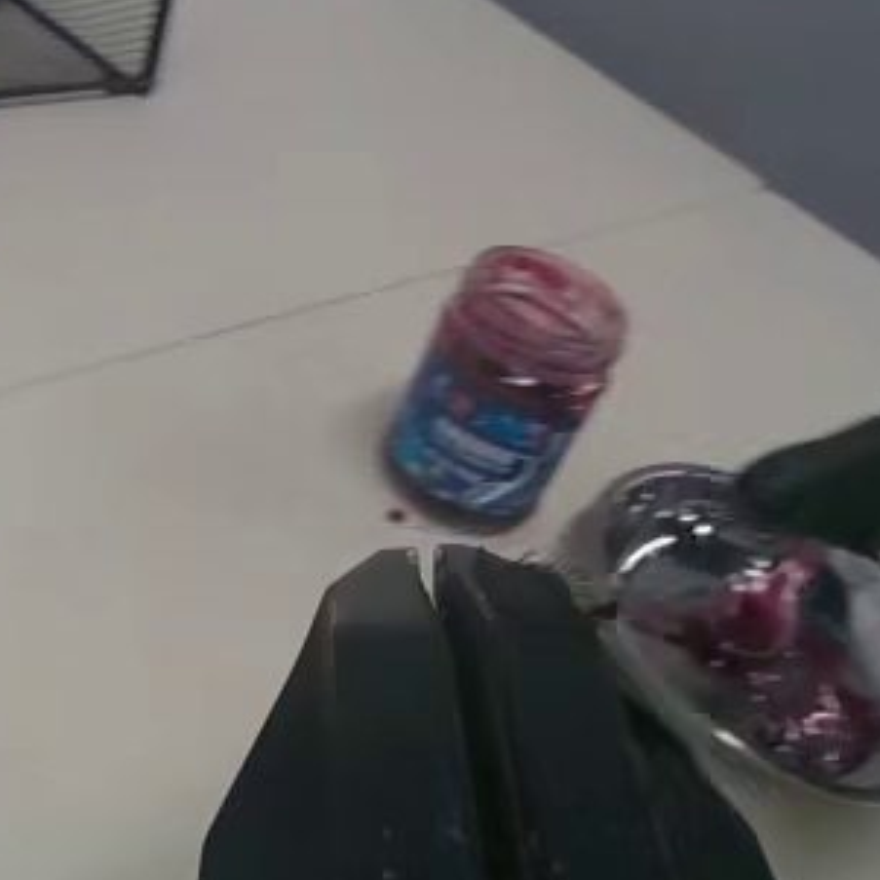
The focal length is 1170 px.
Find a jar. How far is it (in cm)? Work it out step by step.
Location: (507, 384)
Endpoints: (441, 514), (568, 261)
Apparent size = sqrt((568 - 441)**2 + (514 - 261)**2) = 283 px
Real size ~ 9.0 cm
Depth = focal length * real size / apparent size = 1170 * 9.0 / 283 = 37.2 cm
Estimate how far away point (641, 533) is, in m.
0.394
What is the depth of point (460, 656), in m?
0.081
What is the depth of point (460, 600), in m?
0.085
